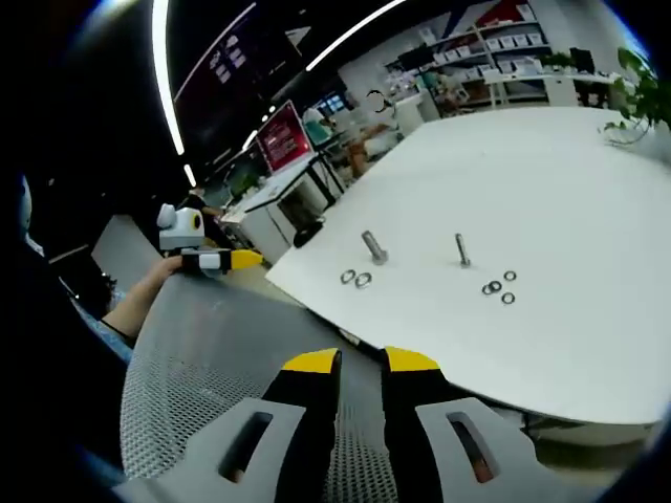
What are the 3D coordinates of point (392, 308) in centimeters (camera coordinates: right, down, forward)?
(6.6, 8.6, 32.6)

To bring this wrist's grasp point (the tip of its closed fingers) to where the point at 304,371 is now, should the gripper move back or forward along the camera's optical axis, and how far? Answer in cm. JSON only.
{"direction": "back", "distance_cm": 4.3}

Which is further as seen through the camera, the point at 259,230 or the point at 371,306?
the point at 259,230

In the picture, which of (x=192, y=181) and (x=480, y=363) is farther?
(x=192, y=181)

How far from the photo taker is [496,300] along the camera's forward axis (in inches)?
9.39

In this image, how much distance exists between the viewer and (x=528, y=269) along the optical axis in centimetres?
23.5

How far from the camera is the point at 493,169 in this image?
44.6 centimetres

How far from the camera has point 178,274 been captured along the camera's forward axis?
0.265 meters

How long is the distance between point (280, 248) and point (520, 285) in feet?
7.722

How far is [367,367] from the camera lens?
28.3 centimetres

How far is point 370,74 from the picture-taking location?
11.970ft

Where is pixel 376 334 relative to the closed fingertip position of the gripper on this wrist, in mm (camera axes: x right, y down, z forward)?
(28, 65, 178)

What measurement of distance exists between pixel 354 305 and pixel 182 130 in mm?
4956

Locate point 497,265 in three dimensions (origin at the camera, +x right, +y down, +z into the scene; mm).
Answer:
(216, 20, 273)

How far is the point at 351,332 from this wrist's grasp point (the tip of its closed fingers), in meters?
0.216

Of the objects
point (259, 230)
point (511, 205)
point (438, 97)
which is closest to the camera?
point (511, 205)

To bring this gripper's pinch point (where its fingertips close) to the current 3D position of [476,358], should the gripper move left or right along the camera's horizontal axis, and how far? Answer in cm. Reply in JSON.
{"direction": "right", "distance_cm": 13.4}

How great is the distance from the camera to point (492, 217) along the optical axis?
345 millimetres

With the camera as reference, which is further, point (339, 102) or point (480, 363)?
point (339, 102)

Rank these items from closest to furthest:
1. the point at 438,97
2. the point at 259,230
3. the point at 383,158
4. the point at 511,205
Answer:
the point at 511,205 < the point at 383,158 < the point at 259,230 < the point at 438,97

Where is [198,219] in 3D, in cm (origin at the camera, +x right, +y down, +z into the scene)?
(-26.3, -5.6, 31.9)

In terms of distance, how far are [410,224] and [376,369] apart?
30.2 cm

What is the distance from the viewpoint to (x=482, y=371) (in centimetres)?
18.7

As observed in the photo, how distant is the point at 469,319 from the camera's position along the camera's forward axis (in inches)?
9.64

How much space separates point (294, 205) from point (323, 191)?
1309mm

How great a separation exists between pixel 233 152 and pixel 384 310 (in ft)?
17.831

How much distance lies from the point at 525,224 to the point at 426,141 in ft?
2.311
